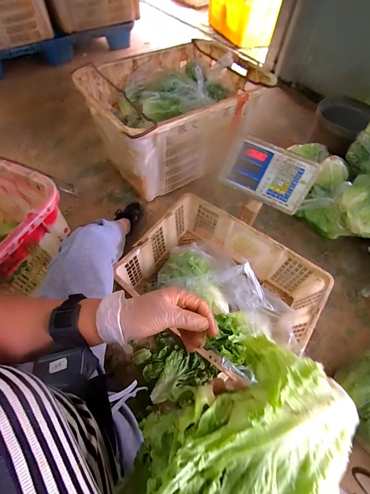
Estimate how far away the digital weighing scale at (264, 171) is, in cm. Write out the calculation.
Edge pixels: (230, 154), (308, 192)
Actual size ~ 24.4 cm
Size in the image = sqrt((308 - 230)**2 + (192 - 154)**2) = 87 px
Focal length ~ 240 px
Depth = focal length * actual size / size in the image = 240 * 24.4 / 87 = 67.3 cm
